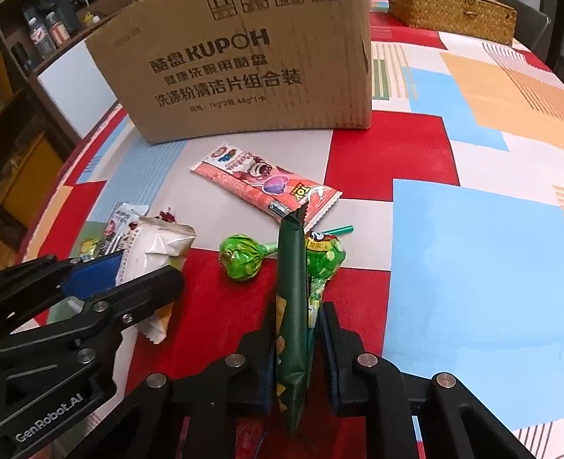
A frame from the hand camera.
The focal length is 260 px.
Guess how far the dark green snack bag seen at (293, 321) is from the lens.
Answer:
8.1 cm
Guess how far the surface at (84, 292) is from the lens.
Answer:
11.1 cm
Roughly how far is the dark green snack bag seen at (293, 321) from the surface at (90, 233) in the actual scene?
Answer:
24.4 cm
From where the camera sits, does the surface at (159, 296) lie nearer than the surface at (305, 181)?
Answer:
yes
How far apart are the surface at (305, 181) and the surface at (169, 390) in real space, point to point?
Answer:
14.0 cm
